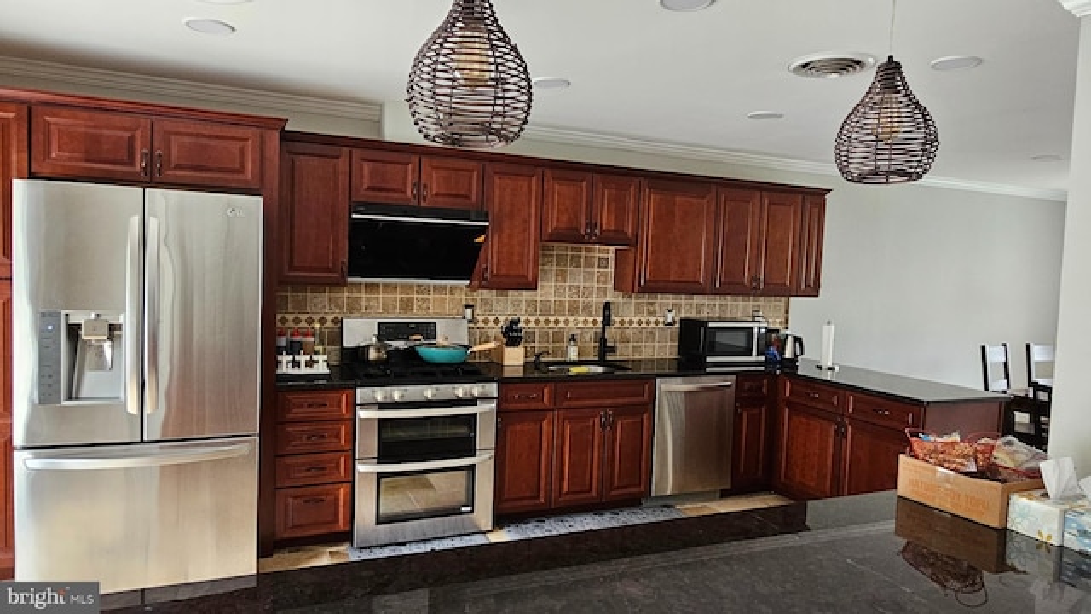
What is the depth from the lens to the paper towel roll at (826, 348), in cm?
471.9
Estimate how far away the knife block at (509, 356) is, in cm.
427.3
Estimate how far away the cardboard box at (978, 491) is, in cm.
168.5
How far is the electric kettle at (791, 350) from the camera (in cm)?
482.4
